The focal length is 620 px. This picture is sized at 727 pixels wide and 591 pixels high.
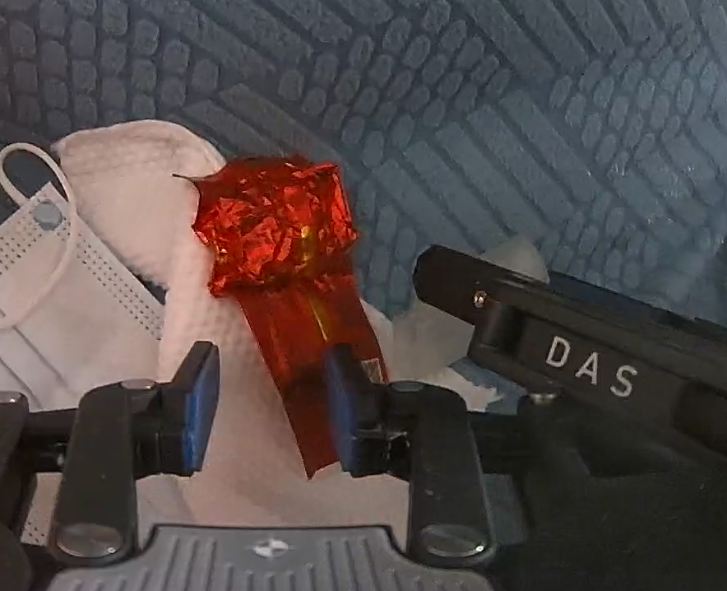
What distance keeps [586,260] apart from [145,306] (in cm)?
16.4

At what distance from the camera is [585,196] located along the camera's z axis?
228mm

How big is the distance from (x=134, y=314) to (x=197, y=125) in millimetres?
63

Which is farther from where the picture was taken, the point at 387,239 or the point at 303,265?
the point at 387,239

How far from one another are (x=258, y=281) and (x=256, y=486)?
0.06 meters

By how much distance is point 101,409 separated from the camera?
0.09 metres

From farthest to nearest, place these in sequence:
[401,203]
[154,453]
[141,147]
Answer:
[401,203], [141,147], [154,453]

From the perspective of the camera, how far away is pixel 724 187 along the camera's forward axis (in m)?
0.24

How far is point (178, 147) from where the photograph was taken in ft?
0.60

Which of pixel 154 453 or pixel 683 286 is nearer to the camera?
pixel 154 453

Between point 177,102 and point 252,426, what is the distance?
100mm

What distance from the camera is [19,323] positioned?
161mm

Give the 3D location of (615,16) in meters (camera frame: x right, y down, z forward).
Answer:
(0.084, -0.086, 0.174)

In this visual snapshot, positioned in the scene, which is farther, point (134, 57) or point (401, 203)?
point (401, 203)

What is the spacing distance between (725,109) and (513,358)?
0.512 feet

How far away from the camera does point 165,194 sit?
18.3cm

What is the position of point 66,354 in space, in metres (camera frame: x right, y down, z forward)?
(-0.087, 0.019, 0.169)

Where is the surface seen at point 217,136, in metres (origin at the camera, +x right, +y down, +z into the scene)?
(-0.047, -0.051, 0.191)

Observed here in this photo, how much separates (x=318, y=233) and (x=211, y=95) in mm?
54

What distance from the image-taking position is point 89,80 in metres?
0.16

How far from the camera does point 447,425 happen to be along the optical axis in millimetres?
97

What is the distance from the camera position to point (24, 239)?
167 millimetres

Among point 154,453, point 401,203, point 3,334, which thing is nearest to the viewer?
point 154,453
